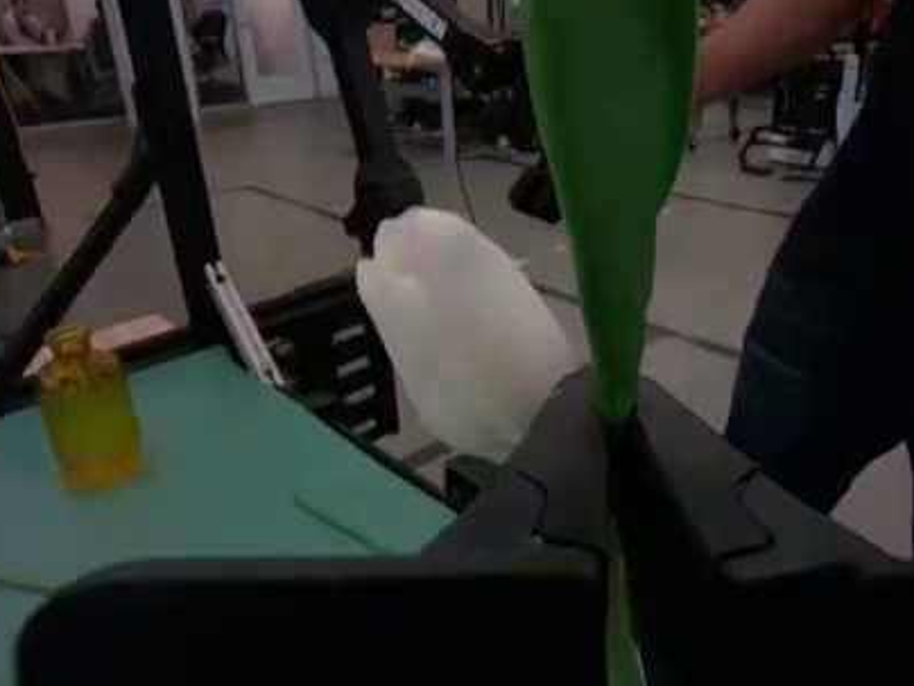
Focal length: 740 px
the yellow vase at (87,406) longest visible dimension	0.134 meters.
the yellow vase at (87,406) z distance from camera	0.572 meters.
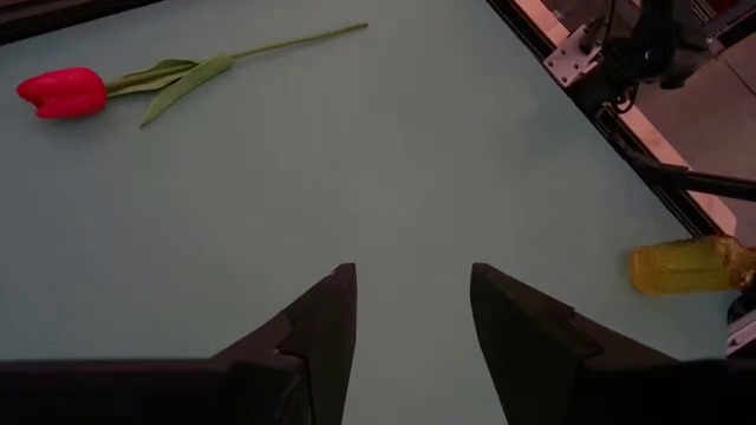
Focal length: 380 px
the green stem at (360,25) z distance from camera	0.443 meters.
